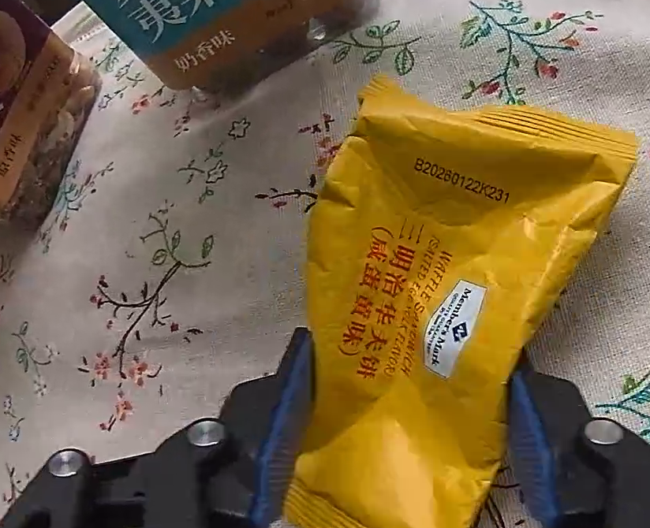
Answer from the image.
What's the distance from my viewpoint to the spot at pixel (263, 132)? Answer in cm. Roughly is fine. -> Estimated at 17 centimetres.
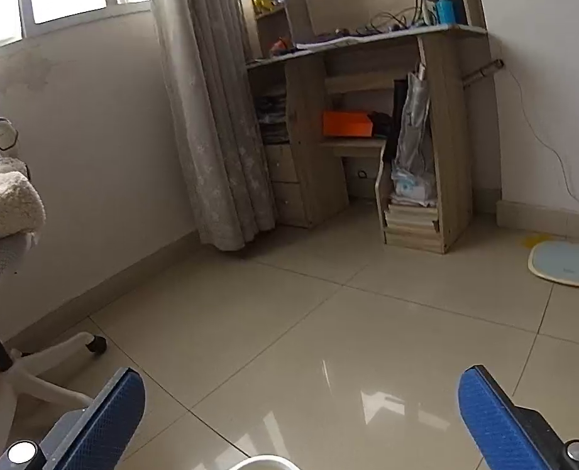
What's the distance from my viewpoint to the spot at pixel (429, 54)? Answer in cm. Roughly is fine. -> Estimated at 97 centimetres.
